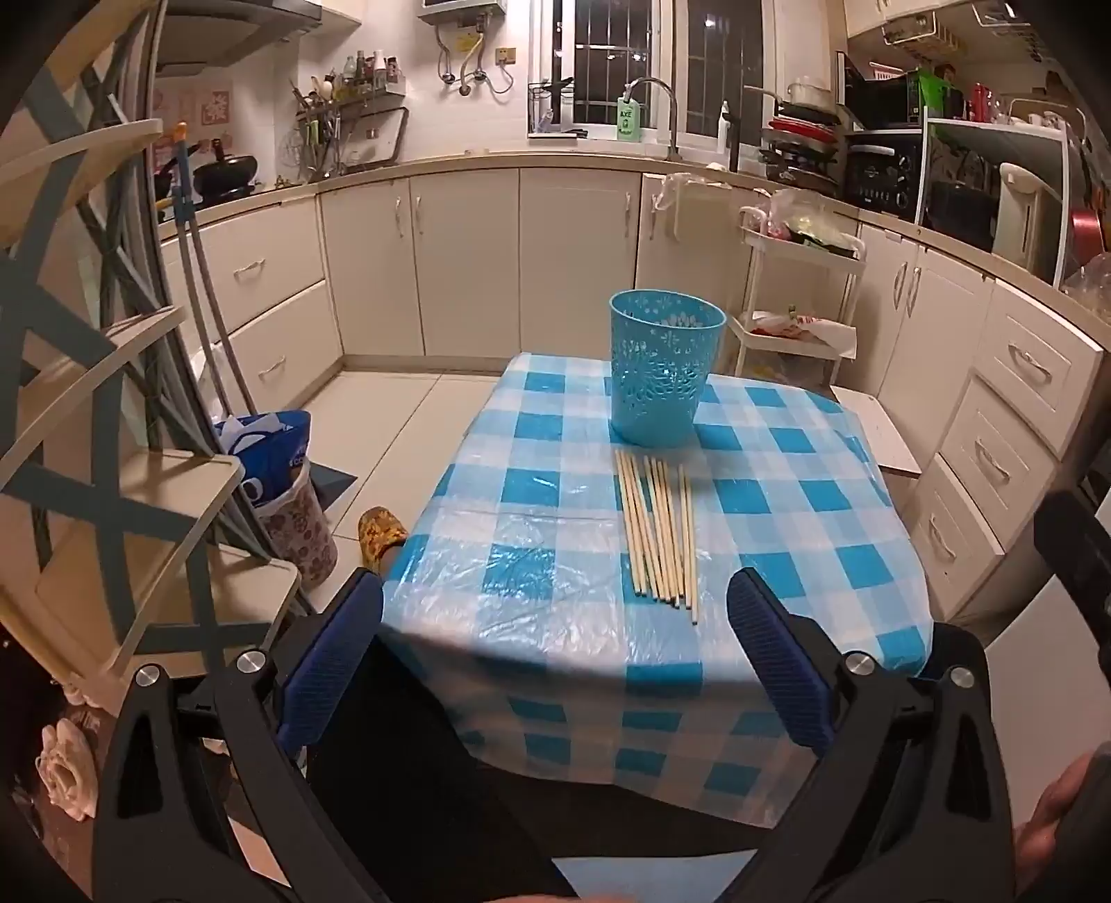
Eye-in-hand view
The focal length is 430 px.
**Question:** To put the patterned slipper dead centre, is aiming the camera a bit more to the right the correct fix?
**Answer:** no

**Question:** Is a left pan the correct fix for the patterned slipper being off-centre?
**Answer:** yes

